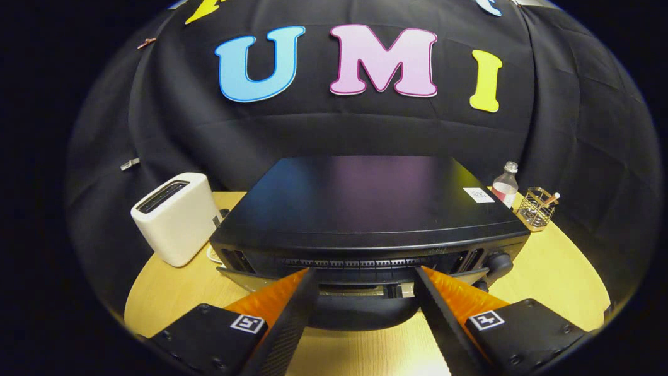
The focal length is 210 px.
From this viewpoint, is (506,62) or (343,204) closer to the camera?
(343,204)

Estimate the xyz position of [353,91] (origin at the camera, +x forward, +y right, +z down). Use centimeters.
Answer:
(59.4, 5.3, -35.3)

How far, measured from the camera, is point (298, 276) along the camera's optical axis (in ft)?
0.429

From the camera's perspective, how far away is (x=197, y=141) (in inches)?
24.60

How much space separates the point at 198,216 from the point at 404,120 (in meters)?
0.685

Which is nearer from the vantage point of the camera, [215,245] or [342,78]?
[215,245]

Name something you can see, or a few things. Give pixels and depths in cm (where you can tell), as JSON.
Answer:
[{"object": "round wooden table", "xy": [559, 277]}, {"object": "black toaster oven", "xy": [363, 209], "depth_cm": 20.1}, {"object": "black cloth wall", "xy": [357, 127], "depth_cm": 65.3}, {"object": "white toaster", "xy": [176, 216]}]

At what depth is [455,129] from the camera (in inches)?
25.49

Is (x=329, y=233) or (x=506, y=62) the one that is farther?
(x=506, y=62)

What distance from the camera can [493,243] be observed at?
0.139 meters

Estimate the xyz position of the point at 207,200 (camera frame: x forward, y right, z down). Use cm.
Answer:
(40.3, -28.9, 3.1)

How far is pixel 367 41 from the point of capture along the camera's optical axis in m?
0.499

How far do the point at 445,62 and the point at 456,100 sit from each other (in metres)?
0.172

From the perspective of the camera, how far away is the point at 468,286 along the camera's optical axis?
9.0 centimetres

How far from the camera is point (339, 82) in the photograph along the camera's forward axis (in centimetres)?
58.0

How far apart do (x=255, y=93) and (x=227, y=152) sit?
254mm

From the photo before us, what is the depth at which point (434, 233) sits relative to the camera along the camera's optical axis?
155 mm
